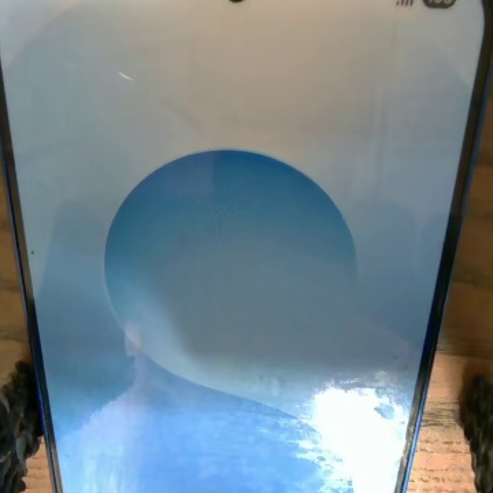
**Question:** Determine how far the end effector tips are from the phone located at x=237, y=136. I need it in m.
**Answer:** Looks like 0.057 m.

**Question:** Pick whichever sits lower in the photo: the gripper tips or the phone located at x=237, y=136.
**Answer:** The gripper tips are lower in the photo.

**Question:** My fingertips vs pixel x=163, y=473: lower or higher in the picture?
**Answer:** In the picture, the fingertips appear higher than pixel x=163, y=473.

